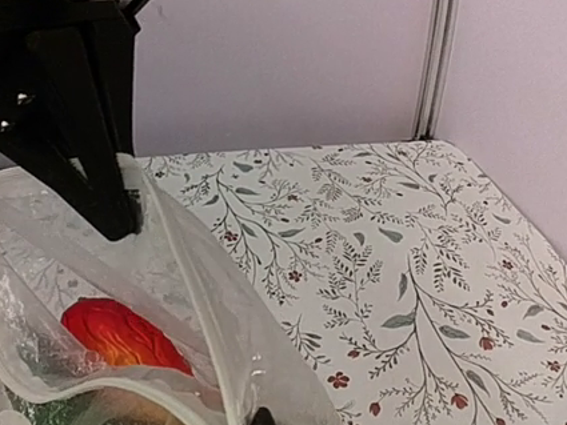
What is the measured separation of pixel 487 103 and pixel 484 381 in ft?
1.379

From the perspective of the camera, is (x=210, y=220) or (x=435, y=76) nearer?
(x=210, y=220)

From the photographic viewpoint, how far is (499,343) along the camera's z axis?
1.288ft

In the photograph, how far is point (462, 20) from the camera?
25.06 inches

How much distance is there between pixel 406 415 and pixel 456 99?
1.734ft

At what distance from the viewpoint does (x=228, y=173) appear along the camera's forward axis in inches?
23.93

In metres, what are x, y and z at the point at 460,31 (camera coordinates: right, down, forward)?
(0.285, -0.280, 0.643)

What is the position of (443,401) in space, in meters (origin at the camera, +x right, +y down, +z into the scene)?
(0.135, 0.157, 0.342)

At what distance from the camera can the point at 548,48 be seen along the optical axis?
0.477m

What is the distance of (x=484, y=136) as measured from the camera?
24.99 inches

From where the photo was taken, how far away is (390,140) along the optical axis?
2.577 ft

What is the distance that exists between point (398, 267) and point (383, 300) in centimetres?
5.5

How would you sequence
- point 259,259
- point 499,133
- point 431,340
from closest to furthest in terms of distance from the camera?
point 431,340, point 259,259, point 499,133

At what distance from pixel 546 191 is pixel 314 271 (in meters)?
0.325

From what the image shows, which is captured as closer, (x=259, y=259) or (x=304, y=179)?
(x=259, y=259)

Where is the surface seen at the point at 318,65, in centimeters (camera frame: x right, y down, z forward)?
(5.5, -22.3, 67.0)

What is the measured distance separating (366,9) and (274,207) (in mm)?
339

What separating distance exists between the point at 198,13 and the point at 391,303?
0.451 meters

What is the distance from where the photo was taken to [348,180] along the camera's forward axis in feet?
1.992

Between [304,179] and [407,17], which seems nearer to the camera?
[304,179]

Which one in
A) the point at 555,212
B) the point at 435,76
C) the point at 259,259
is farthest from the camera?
the point at 435,76

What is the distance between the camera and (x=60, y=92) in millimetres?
131

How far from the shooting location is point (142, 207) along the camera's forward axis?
0.522 feet
